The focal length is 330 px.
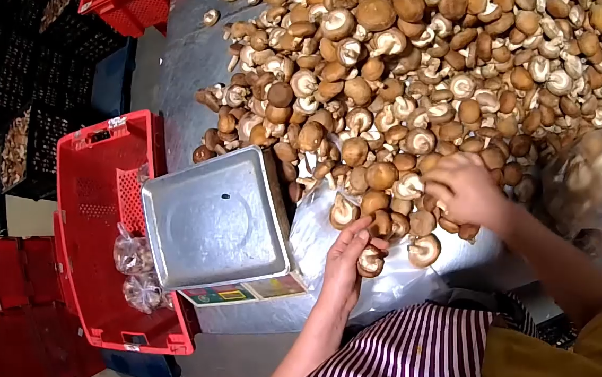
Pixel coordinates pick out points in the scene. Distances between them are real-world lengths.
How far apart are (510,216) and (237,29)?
0.711 metres

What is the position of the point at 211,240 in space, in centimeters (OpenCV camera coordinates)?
(-18.7, 10.9, 65.2)

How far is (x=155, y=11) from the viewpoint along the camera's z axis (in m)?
1.054

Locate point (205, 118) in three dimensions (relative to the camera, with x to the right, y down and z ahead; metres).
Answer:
(-0.243, -0.162, 0.780)

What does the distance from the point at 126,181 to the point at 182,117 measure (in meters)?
0.513

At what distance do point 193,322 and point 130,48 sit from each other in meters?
1.980

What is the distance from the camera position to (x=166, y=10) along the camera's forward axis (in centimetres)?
105.4

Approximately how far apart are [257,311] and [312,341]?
300mm

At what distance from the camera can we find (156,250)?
0.694 m

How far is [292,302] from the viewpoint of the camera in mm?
701

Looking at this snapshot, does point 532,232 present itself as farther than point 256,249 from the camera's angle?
No

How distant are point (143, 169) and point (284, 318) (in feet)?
2.141

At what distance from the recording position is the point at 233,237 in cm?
63.7

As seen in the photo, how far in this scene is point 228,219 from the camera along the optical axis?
0.640 meters

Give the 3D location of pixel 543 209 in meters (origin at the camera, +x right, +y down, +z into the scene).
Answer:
(0.438, 0.055, 0.479)

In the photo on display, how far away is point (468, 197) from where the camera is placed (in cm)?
41.8

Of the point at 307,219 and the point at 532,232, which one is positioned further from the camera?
the point at 307,219

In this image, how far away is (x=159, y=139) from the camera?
2.700ft

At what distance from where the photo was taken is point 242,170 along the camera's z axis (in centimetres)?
62.6

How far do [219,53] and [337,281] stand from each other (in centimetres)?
63.3
